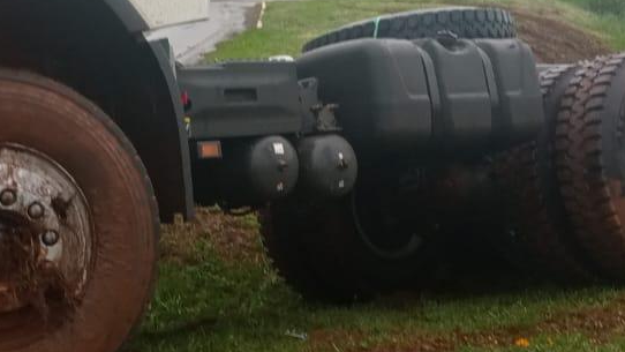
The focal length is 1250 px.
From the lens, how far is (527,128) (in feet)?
19.8

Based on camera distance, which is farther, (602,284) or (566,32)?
(566,32)

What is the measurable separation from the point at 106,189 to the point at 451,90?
207 cm

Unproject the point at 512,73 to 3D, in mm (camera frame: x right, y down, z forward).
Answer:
(937, -486, 6029)

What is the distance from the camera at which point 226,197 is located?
5.18m

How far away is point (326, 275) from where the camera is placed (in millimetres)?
6514

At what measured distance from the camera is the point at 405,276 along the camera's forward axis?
22.2 ft

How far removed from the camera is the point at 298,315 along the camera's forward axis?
20.0ft

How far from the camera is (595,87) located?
20.6ft

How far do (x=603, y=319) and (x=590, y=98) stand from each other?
119cm

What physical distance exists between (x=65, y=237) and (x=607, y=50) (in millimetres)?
12402

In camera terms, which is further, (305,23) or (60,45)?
(305,23)

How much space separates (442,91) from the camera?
18.8 feet

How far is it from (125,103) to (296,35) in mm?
11924

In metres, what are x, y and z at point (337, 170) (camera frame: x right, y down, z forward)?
(0.10, -0.02, 5.30)

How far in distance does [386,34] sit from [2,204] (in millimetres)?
2929

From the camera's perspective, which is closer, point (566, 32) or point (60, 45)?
point (60, 45)

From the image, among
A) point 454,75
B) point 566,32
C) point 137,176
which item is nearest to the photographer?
point 137,176

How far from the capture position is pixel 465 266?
6989 millimetres

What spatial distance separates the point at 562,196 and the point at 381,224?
95cm

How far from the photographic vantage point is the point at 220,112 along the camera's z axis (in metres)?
5.05

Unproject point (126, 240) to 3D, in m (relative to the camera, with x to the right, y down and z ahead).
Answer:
(-0.64, 0.22, 4.26)

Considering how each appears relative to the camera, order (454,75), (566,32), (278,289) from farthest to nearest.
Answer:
(566,32) > (278,289) > (454,75)
